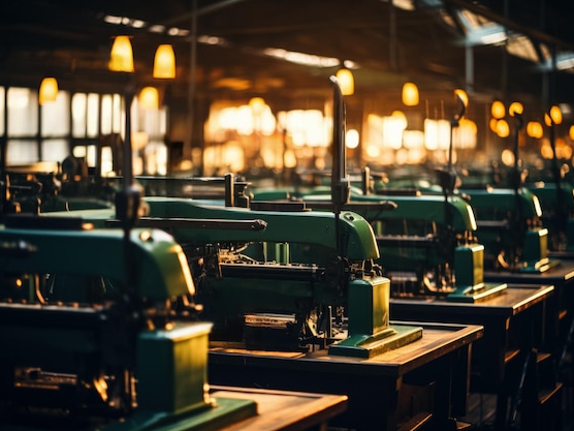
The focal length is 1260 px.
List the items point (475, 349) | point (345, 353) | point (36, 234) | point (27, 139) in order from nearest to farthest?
point (36, 234)
point (345, 353)
point (475, 349)
point (27, 139)

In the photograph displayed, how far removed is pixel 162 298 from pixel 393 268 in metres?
3.23

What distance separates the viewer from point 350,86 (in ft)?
29.6

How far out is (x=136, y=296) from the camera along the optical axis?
2.94m

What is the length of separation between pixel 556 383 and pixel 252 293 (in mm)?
2606

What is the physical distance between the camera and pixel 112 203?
394cm

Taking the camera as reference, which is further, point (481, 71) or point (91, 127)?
point (481, 71)

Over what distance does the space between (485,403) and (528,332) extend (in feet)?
6.14

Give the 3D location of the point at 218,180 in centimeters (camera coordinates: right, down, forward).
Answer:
(-24, -12, 447)

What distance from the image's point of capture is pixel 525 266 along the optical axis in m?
6.73

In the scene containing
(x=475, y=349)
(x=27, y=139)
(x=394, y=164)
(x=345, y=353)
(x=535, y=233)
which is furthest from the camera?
(x=394, y=164)

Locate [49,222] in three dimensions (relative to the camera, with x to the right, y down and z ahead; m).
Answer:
(-0.59, 0.02, 3.12)

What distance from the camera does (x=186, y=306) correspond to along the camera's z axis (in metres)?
3.06

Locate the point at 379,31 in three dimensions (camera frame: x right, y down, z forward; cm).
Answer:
(118, -234, 1601)

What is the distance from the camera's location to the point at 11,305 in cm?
312

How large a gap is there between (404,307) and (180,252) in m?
2.50

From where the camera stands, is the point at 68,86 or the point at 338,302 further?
the point at 68,86

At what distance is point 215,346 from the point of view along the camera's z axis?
4.42 metres

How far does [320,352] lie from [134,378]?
1.16m

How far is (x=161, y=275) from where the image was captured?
9.60 feet

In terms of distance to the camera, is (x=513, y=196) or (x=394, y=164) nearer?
(x=513, y=196)

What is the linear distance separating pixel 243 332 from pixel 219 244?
33 cm

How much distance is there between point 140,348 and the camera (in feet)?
9.57
